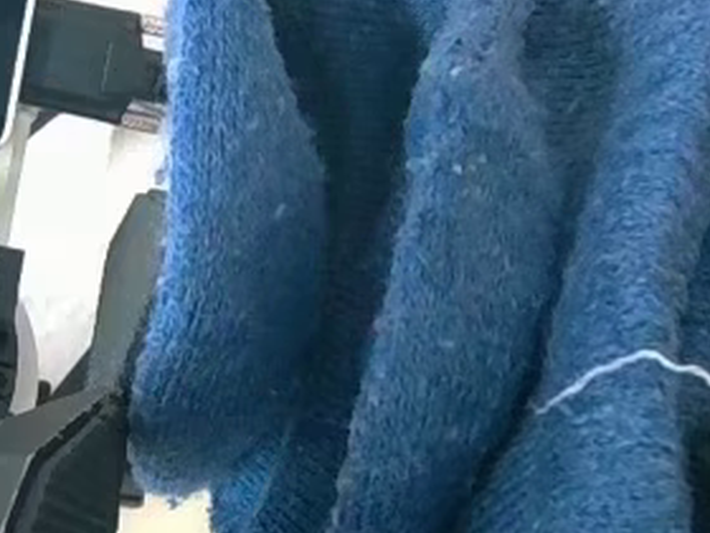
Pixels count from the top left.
> how far away is pixel (346, 473) from the camera in this shot
(in millimetres) Roughly is fine.
86 millimetres
> Let me know the depth of the sock near (516, 315). (in millimetres) Roughly is fine.
85 millimetres
> Along the viewing direction, how far away is pixel (138, 430) in millimetres? Roughly is fine.
97 millimetres
> Roughly how far is pixel (138, 430) from the sock near (516, 315) in the actual scene in millimetres? Roughly is fine.
39 millimetres
> How far back from the lens is pixel (457, 267) in millimetres? Roughly is fine.
82 millimetres
